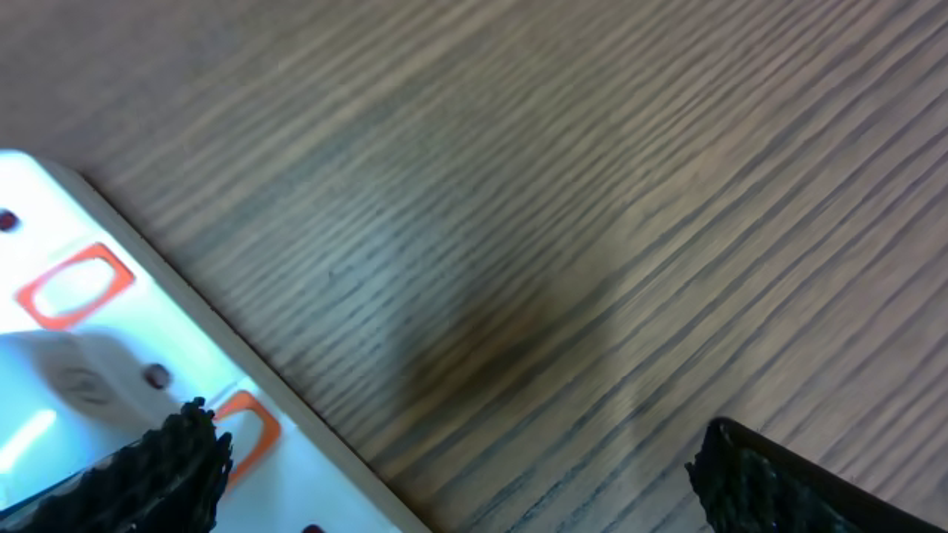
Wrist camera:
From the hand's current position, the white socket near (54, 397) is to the left.
